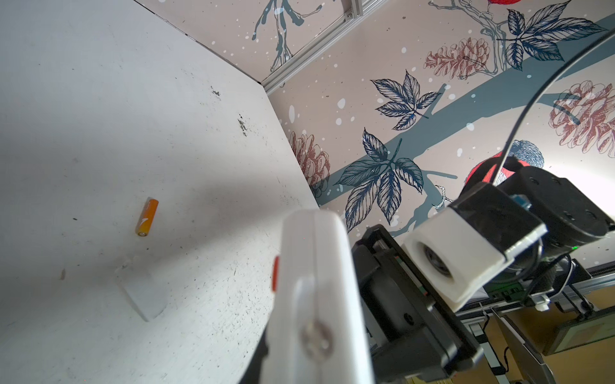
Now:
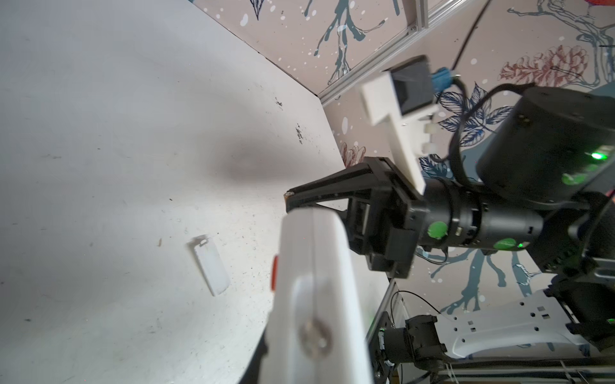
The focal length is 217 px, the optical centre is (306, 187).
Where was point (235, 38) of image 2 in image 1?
[152, 16]
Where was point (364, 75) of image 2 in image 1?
[307, 62]
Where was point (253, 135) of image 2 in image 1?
[185, 131]
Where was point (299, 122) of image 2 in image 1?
[241, 112]
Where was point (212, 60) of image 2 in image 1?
[123, 43]
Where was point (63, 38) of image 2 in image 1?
out of view
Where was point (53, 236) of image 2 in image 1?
out of view
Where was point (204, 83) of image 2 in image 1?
[112, 71]
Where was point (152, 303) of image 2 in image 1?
[58, 351]
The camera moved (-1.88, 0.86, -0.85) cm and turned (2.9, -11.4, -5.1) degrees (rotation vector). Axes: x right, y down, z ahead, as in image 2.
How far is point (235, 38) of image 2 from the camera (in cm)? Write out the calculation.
In image 1: (152, 16)
Lens distortion: small, but non-square pixels can throw off triangulation
Depth ≈ 50.5 cm
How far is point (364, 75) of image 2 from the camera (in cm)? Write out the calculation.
In image 1: (307, 62)
Lens distortion: small, but non-square pixels can throw off triangulation
Depth ≈ 84.1 cm
